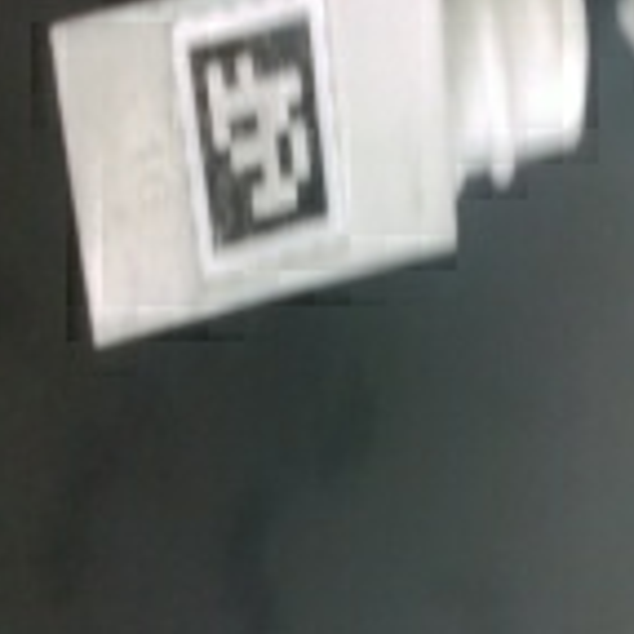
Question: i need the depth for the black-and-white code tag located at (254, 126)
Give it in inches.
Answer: 4.7 inches

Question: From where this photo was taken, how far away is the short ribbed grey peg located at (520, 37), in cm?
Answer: 12.2 centimetres

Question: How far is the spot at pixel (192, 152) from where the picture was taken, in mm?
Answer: 119 millimetres

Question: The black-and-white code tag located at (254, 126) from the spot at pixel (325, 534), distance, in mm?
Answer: 61 millimetres

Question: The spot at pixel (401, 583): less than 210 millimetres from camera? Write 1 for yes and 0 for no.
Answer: 1

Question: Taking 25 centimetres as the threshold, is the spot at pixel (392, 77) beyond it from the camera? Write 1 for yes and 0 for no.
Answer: 0

